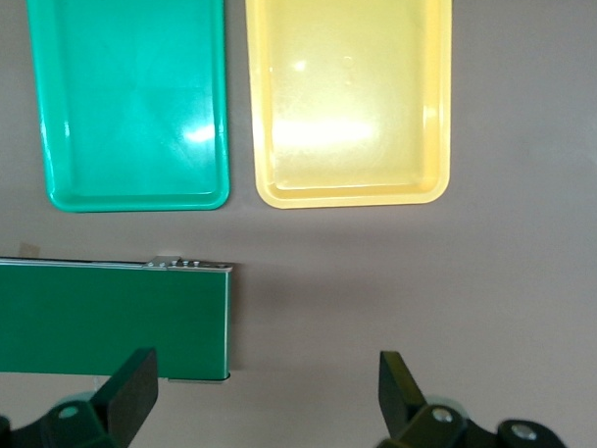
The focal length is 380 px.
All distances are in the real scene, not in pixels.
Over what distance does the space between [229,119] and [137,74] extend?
141mm

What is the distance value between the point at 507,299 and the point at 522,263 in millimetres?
59

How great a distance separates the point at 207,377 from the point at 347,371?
21.2 centimetres

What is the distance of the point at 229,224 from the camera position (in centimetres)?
55.0

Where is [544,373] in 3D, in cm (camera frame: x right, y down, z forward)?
(38.4, 23.4, 59.0)

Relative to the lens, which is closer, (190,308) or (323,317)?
(190,308)

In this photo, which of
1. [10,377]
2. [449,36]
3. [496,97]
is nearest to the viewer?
[449,36]

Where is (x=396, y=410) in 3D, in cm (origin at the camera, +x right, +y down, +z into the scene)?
(3.2, 6.0, 12.2)

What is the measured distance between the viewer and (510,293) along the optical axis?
0.571m

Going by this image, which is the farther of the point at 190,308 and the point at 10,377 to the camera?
the point at 10,377

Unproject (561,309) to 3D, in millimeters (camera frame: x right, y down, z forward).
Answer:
(401, 130, 576)

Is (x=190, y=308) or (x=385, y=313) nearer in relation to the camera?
(x=190, y=308)

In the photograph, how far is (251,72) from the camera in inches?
19.77

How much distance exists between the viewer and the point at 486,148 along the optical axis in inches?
21.24

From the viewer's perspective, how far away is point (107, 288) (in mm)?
491

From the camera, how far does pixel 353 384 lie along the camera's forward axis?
58.8 cm

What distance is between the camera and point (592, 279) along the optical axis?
0.570 m

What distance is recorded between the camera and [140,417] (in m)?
0.134

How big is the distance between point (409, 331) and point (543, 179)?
0.297m

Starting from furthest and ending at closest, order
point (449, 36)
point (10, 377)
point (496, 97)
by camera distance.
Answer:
point (10, 377)
point (496, 97)
point (449, 36)

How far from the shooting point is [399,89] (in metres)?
0.526

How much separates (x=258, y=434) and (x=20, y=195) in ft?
1.669

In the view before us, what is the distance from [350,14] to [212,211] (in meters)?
0.332
